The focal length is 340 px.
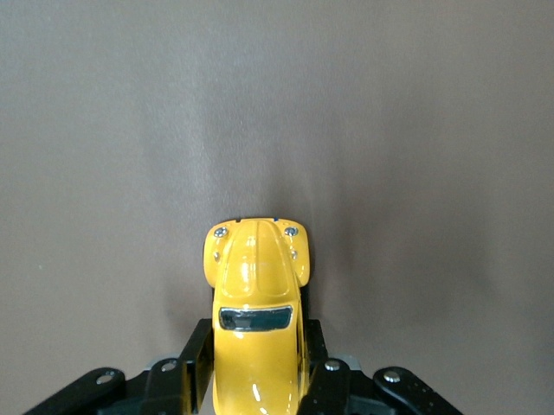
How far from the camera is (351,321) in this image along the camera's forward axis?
16.7 centimetres

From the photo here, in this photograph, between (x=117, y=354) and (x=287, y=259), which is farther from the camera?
(x=117, y=354)

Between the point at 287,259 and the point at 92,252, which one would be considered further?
the point at 92,252

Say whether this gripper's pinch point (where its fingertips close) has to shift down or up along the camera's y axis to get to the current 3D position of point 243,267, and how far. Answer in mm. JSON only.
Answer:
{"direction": "up", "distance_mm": 40}

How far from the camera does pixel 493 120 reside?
6.04 inches

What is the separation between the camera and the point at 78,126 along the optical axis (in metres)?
0.16

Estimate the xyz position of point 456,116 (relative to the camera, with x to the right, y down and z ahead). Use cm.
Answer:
(8.2, -4.4, 15.4)

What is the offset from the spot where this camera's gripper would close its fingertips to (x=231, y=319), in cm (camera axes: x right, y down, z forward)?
(-0.8, -2.1, -3.7)

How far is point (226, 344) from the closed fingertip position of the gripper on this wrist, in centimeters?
4.1

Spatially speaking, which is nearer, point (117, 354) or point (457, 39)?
point (457, 39)

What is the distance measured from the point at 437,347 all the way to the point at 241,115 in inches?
5.87

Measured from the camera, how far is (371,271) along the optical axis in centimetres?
16.4

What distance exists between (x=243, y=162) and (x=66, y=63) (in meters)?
0.10

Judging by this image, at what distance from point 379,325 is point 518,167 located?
100mm

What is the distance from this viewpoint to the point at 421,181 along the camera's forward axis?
0.16 m

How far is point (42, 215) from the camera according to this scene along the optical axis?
6.51 inches

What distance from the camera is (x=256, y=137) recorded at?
158 millimetres

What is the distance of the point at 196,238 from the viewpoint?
0.539 feet

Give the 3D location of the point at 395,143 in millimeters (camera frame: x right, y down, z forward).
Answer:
(54, -32, 156)

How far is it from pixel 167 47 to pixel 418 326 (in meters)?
0.18

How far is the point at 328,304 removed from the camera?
0.545ft

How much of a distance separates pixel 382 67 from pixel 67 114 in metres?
0.15

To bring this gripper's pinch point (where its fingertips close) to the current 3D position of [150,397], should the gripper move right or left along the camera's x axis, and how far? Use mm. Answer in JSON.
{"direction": "left", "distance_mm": 26}

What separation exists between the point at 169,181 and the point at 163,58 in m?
0.06

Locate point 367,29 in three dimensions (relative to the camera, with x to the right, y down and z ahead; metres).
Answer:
(0.040, -0.082, 0.151)
